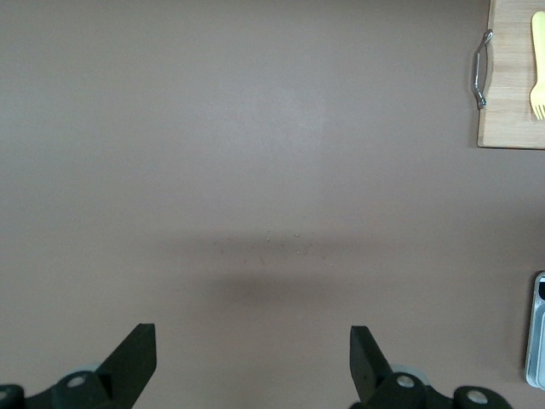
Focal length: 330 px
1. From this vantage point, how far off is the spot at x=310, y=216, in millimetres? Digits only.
546
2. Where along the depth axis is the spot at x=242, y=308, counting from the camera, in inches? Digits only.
22.3
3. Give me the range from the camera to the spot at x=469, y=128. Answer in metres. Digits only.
0.527
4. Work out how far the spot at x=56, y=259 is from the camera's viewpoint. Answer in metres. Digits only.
0.559
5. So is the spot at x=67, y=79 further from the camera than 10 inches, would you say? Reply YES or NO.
YES
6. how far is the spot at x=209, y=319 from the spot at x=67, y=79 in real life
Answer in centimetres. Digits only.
45.5
